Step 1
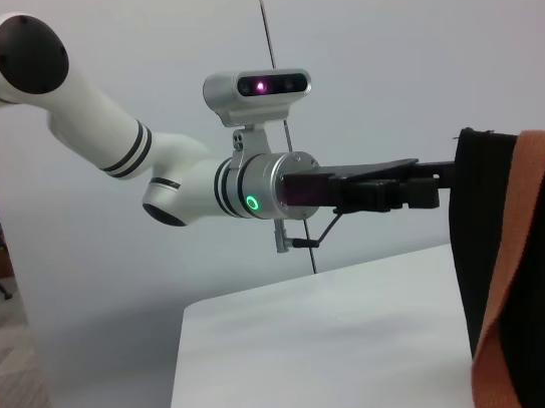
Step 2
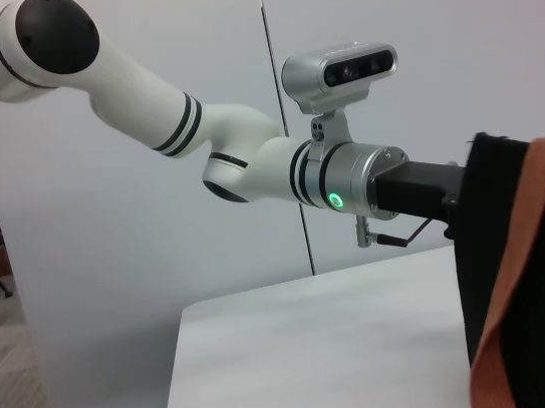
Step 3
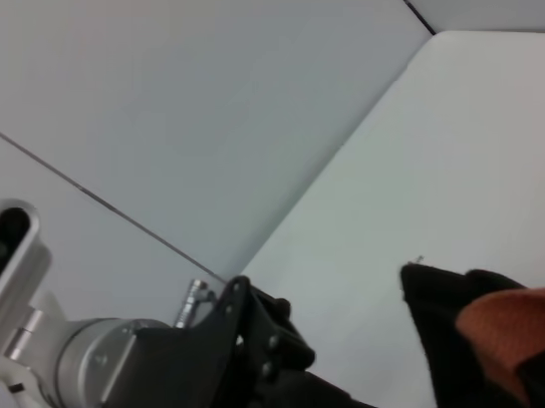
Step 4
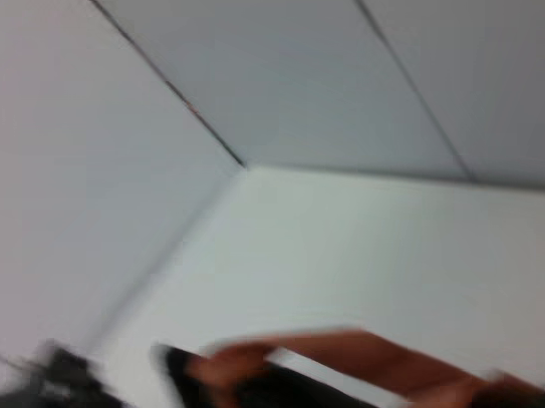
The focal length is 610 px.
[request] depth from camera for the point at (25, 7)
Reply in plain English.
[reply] Seen from the camera, the point at (25, 7) lies at a depth of 75.4 cm.
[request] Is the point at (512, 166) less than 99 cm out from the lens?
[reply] Yes.
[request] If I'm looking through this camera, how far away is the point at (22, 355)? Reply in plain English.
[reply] The depth of the point at (22, 355) is 79.4 cm.
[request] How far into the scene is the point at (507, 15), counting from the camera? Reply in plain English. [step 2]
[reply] The estimated depth of the point at (507, 15) from the camera is 87.4 cm.
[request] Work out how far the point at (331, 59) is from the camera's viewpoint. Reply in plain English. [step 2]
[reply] Along the camera's viewing axis, the point at (331, 59) is 45.7 cm out.
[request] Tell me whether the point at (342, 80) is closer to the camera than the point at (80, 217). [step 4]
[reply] Yes.
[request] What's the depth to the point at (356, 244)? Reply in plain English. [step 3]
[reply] Judging by eye, the point at (356, 244) is 60.7 cm from the camera.
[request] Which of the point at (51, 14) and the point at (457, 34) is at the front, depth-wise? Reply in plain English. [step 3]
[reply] Of the point at (457, 34) and the point at (51, 14), the one nearer the lens is the point at (51, 14).
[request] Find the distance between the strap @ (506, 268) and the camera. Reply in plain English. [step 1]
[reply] The scene depth at the strap @ (506, 268) is 30.3 cm.
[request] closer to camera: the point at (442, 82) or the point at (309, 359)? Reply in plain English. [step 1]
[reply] For the point at (442, 82) versus the point at (309, 359), closer to the camera is the point at (309, 359).
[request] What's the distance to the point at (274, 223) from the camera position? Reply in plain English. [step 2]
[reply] The point at (274, 223) lies at roughly 87.1 cm from the camera.
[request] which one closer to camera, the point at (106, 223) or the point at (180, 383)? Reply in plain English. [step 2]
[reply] When the point at (106, 223) and the point at (180, 383) are compared by distance to the camera, the closer is the point at (180, 383).
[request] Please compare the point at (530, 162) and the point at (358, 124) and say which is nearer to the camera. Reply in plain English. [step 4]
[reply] Of the point at (530, 162) and the point at (358, 124), the one in front from the camera's view is the point at (530, 162).
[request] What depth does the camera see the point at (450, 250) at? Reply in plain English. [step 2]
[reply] The distance from the camera to the point at (450, 250) is 85.9 cm.
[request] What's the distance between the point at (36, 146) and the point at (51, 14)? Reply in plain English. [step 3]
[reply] Taking depth into account, the point at (36, 146) and the point at (51, 14) are 13.8 cm apart.
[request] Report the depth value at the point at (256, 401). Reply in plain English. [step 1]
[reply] The point at (256, 401) appears at a camera distance of 50.9 cm.
